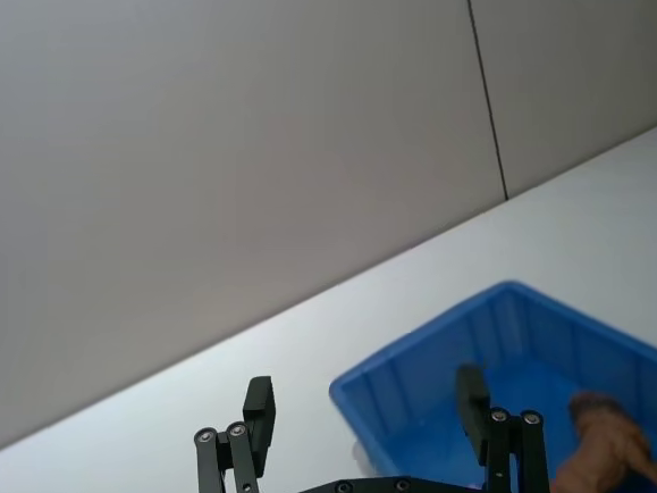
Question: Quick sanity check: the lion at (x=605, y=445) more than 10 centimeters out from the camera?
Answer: yes

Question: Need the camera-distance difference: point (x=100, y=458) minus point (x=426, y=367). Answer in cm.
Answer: ~9.1 centimeters

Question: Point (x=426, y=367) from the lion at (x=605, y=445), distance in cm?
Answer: ~12.3 centimeters

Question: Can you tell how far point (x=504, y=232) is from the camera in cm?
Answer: ~57.3 centimeters

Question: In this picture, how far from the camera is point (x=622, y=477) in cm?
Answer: ~24.7 centimeters

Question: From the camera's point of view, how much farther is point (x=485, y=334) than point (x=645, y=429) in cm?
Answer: ~7.7 centimeters

